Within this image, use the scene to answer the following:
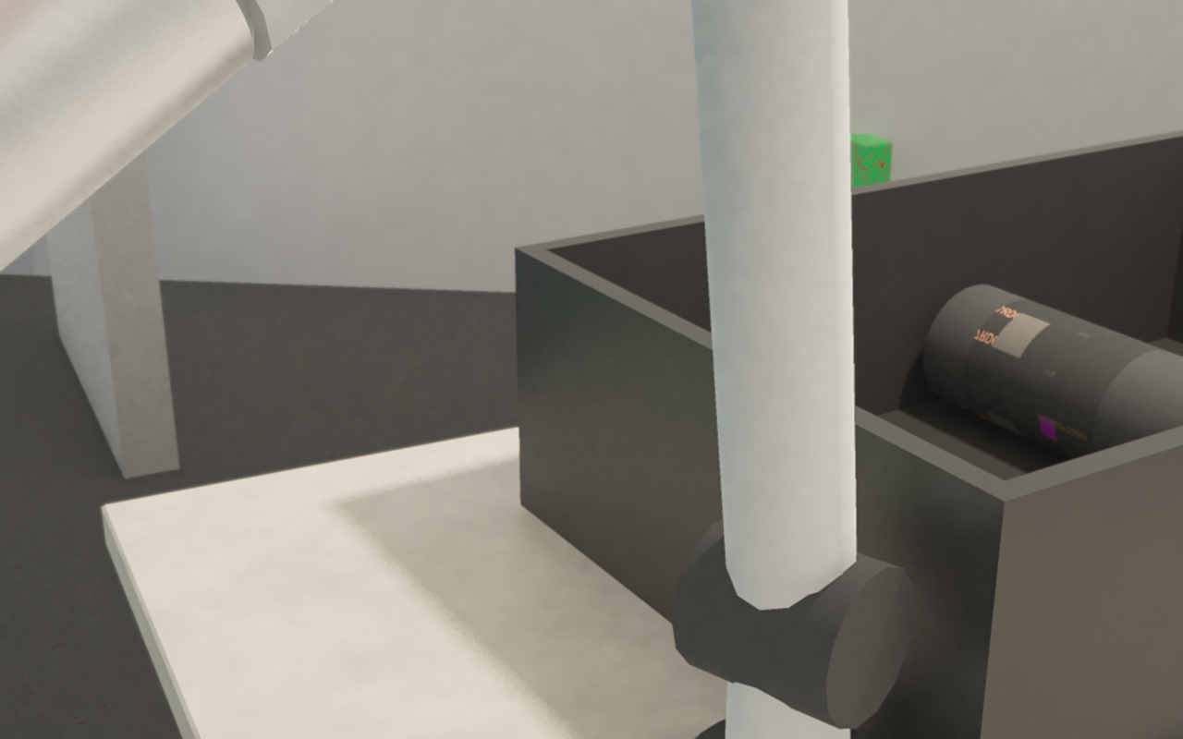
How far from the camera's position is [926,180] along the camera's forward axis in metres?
1.074

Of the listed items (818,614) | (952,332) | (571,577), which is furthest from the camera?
(952,332)

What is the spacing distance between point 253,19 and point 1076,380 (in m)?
0.799

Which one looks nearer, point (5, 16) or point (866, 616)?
point (5, 16)

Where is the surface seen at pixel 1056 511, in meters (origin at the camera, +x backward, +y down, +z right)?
(-0.632, 0.057, 0.188)

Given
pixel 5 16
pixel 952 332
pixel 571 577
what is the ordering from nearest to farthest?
pixel 5 16 < pixel 571 577 < pixel 952 332

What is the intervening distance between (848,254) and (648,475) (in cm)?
30.5

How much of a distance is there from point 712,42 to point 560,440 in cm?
43.5

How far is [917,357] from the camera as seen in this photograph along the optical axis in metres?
1.121

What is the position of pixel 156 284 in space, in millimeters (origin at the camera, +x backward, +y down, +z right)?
(-2546, -139, -706)

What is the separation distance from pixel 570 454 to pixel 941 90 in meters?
2.548

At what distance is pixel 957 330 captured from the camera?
108.3cm

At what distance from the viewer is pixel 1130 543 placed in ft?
2.184

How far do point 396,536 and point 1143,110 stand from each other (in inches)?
105.75

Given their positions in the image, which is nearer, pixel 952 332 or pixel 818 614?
pixel 818 614

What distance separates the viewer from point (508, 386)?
118.92 inches

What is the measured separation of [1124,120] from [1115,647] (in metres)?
2.788

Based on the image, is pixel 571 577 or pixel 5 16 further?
pixel 571 577

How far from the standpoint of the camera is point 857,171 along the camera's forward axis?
327.6cm

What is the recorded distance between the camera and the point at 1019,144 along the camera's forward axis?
3.296m

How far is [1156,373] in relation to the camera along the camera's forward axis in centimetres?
96.4

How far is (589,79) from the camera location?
132.11 inches

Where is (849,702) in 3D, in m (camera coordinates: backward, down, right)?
(-0.627, 0.133, 0.103)
